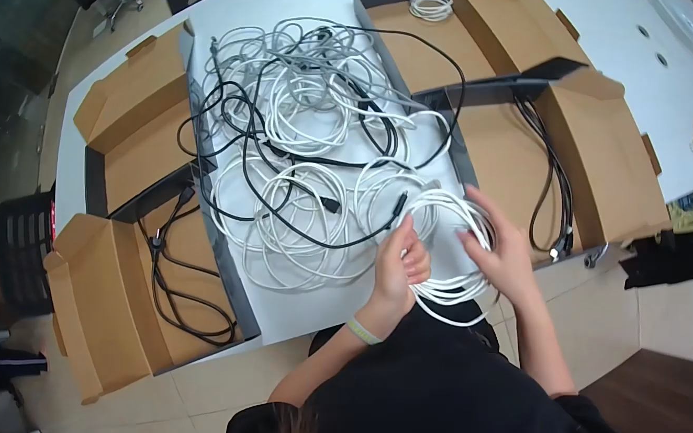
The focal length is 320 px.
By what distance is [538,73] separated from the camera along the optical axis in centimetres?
52.5

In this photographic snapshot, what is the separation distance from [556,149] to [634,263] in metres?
0.752

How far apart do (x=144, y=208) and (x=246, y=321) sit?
325 millimetres

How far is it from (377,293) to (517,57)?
0.537 meters

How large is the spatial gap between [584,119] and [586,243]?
0.846ft

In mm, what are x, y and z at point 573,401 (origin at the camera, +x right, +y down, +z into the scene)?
(265, 210, 258)

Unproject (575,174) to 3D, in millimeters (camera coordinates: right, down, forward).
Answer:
(437, -98, 506)

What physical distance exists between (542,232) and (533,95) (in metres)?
0.302

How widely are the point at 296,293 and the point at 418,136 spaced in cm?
36.3

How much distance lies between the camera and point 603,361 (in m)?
1.045

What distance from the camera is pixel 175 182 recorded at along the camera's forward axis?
22.84 inches

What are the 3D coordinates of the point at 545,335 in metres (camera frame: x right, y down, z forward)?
(0.233, 0.136, 0.306)

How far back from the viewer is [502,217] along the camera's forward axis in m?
0.322

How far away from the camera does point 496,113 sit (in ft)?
1.929

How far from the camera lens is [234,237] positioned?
56.9cm

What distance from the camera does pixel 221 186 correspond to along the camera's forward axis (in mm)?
624

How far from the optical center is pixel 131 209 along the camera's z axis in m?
0.571

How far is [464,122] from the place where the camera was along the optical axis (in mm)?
603
